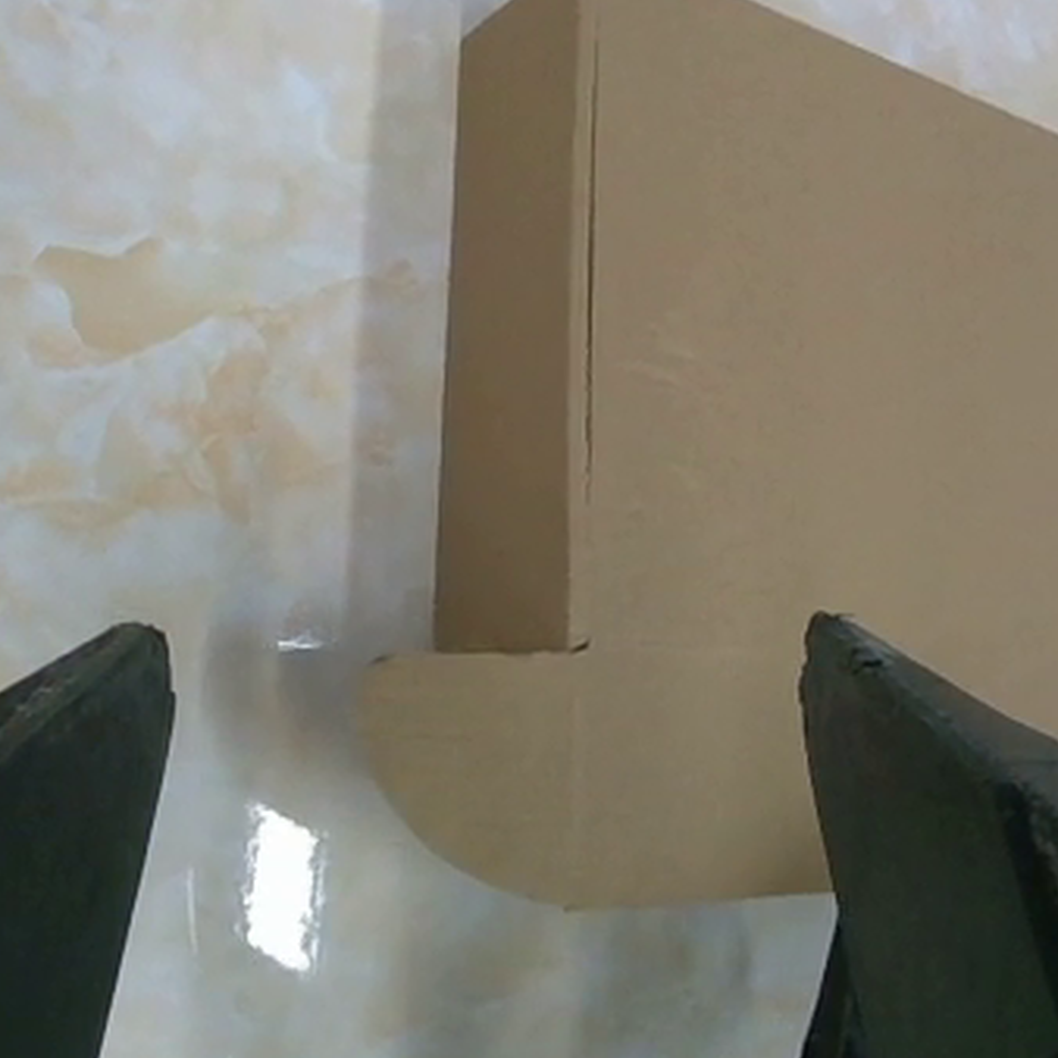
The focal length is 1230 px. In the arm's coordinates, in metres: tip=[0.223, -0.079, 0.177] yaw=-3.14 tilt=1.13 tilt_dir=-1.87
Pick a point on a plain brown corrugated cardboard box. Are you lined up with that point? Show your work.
Plain brown corrugated cardboard box: at (809, 342)
Spot straight below the gripper: (111, 674)
Offset right in the picture ≈ 0.166 m
Offset up in the picture ≈ 0.091 m
Picture right, in the arm's axes = (cos(yaw), sin(yaw)) = (cos(-3.14), sin(-3.14)) = (-1.000, -0.002)
Picture up, in the arm's axes = (-sin(yaw), cos(yaw)) = (0.002, -1.000)
Move = offset right · picture right + offset up · picture up = 0.166 · (-1.000, -0.002) + 0.091 · (0.002, -1.000) = (-0.166, -0.091) m
New position = tip + move = (0.223, -0.079) + (-0.166, -0.091) = (0.057, -0.170) m
Length of the move = √((-0.166)² + (-0.091)²) = 0.189 m
Lined up (within 0.02 m)? 0.189 ≥ 0.02, so no
